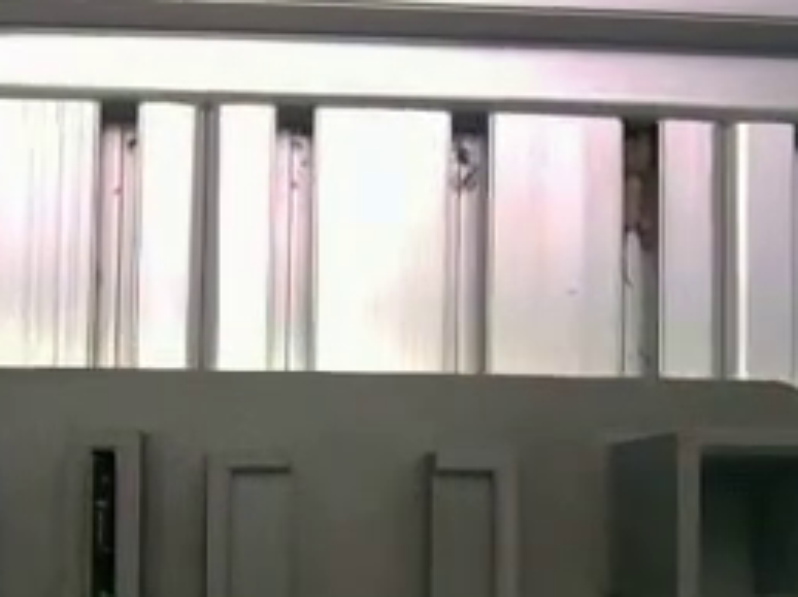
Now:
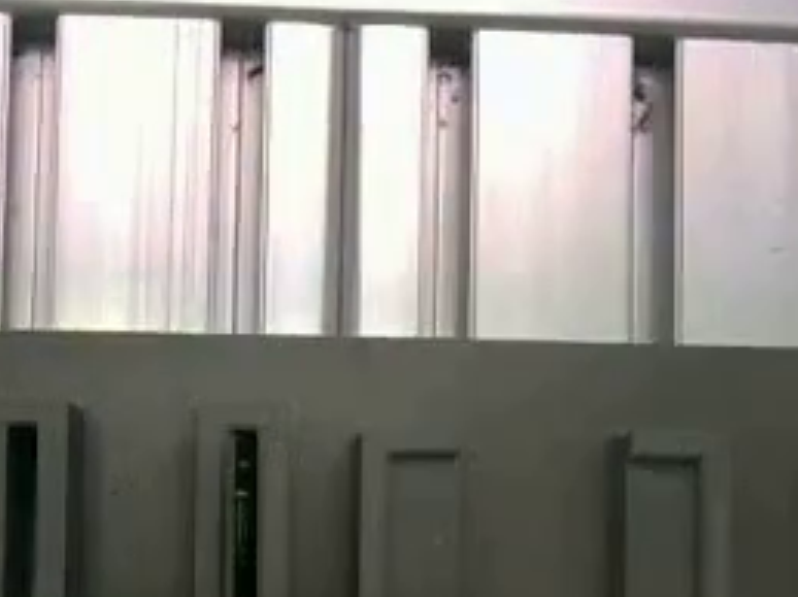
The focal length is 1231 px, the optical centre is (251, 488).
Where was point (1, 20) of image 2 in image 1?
out of view
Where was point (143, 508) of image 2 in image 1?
[30, 513]
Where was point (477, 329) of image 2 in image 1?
[319, 354]
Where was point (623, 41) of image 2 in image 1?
[442, 115]
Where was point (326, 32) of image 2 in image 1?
[190, 110]
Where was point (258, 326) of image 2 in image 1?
[131, 356]
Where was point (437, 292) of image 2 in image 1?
[285, 323]
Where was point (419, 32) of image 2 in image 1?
[268, 109]
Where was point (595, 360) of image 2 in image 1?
[405, 388]
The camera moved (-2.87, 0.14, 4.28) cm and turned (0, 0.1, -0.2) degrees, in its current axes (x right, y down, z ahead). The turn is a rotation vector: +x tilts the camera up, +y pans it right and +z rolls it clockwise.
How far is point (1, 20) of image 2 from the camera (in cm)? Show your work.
In image 1: out of view, so can't triangulate
Estimated depth ≈ 23.2 cm
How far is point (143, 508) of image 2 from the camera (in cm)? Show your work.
In image 1: (30, 513)
Lens distortion: small
Corrected for the turn = (30, 513) rotated by (0, -0.1, 0.2) degrees = (28, 512)
Shift in x = 28 - 143 = -115 px
Pixels from centre = 28 - 251 = -223 px
Depth = (focal length × move right - pixels from centre × move ahead) / shift = (1231 × (-2.87) - (-223) × 4.28) / (-115) = (-3532.97 - (-954.44)) / (-115) = -2578.53 / (-115) = 22.4 cm
